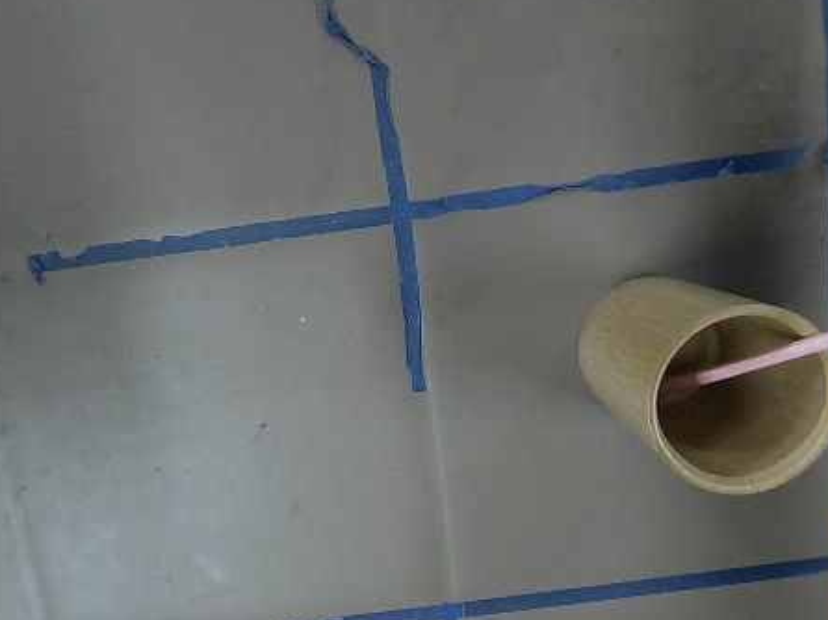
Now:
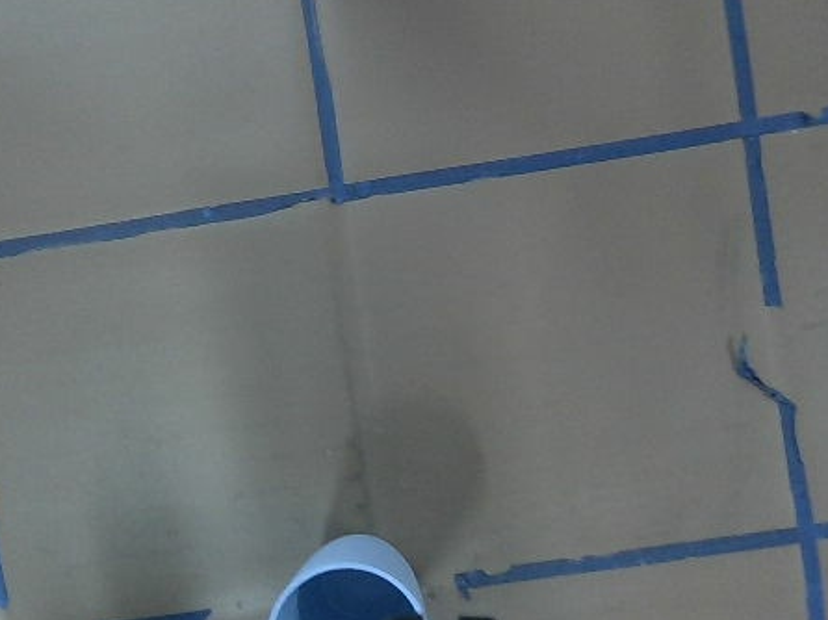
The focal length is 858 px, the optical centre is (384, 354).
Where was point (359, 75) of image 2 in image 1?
out of view
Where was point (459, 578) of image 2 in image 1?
[32, 260]
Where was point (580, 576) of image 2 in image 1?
[162, 258]
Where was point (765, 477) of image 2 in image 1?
[356, 150]
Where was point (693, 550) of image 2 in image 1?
[281, 230]
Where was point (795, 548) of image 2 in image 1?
[389, 229]
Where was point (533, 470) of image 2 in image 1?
[106, 140]
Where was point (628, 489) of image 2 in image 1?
[209, 162]
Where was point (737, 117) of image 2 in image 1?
out of view
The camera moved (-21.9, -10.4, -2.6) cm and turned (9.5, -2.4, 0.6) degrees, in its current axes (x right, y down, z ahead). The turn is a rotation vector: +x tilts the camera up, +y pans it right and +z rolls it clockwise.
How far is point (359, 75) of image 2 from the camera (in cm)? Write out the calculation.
In image 1: out of view, so can't triangulate
Estimated depth: about 50.3 cm
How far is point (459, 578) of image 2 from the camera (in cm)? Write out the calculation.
In image 1: (32, 260)
Lens distortion: small
Corrected for the turn = (32, 260) rotated by (-9.5, 2.4, -0.6) degrees = (74, 406)
Disparity in x = 74 - 459 = -385 px
Pixels from centre = 74 - 384 = -310 px
Depth = (focal length * move right - pixels from centre * move ahead) / disparity = (858 * (-21.9) - (-310) * (-2.6)) / (-385) = (-18790.2 - 806) / (-385) = -19596.2 / (-385) = 50.9 cm
